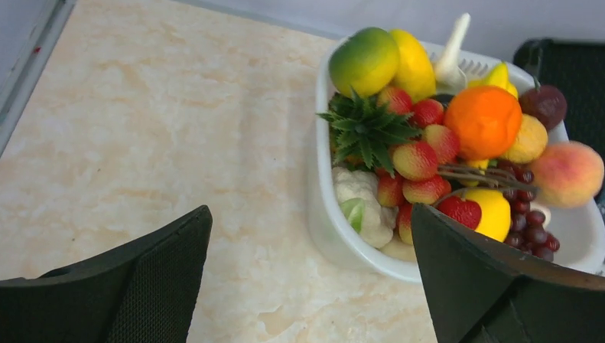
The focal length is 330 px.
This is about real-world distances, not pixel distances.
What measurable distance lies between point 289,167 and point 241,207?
88 mm

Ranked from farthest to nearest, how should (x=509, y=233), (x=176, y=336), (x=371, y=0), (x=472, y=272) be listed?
(x=371, y=0) → (x=509, y=233) → (x=176, y=336) → (x=472, y=272)

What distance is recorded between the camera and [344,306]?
0.405 m

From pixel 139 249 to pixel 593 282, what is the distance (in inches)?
4.25

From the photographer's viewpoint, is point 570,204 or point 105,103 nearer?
point 570,204

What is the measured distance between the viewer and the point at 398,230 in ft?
1.152

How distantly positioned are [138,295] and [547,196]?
1.414 ft

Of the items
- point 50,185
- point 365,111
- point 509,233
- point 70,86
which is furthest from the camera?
point 70,86

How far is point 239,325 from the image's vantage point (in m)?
0.369

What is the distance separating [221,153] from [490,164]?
33.7 centimetres

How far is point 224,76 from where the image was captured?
0.495 metres

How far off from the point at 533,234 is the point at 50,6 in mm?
699

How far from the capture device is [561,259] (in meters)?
0.361

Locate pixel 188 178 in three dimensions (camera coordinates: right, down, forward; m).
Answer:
(-0.144, 0.008, 0.421)

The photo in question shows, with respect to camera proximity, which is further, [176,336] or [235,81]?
[235,81]

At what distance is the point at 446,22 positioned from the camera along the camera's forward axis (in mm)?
579

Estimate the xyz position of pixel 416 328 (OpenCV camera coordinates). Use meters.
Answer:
(0.145, 0.200, 0.415)

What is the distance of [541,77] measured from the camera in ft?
1.505

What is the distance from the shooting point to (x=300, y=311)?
0.390 m

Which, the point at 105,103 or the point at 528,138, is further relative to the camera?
the point at 105,103

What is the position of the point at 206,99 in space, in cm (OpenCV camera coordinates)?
(-13.5, -10.2, 47.2)

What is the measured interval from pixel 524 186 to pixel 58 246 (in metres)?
0.508

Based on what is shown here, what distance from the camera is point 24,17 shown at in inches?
17.88
